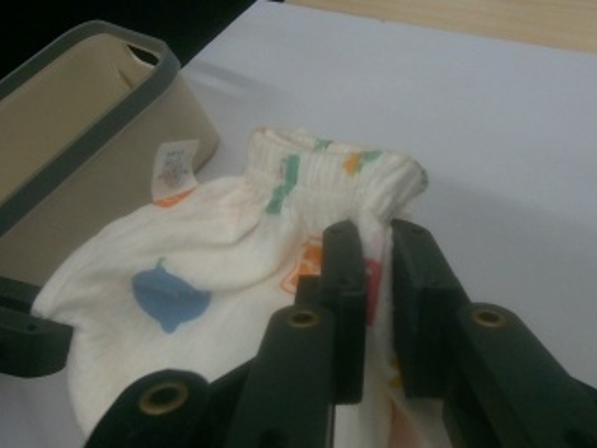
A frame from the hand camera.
In camera coordinates, the spot at pixel (6, 426) has a depth of 289 mm.
The spot at pixel (84, 53) appears at a camera distance of 427 mm.
Between the spot at pixel (293, 167) and the spot at pixel (519, 200), the nearer to the camera turns out to be the spot at pixel (293, 167).
The spot at pixel (161, 245) appears at a camera distance of 156 mm.
Between the spot at pixel (418, 49) and the spot at pixel (387, 428), the one that lies farther from the camera is the spot at pixel (418, 49).
From the spot at pixel (387, 428) to the spot at pixel (293, 167) it is 92 mm.
